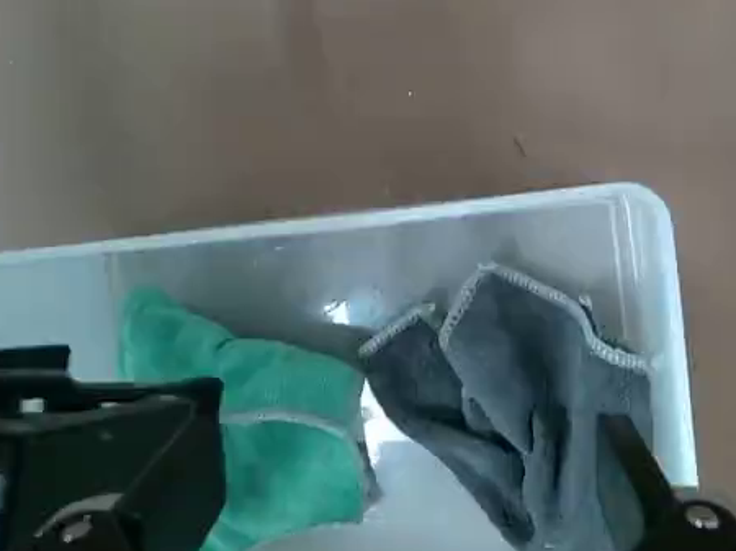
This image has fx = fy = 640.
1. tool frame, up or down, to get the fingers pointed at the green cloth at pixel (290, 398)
down
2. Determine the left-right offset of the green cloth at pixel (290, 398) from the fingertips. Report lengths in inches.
left by 2.6 inches
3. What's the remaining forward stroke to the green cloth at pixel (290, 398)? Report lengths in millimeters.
roughly 130 millimeters
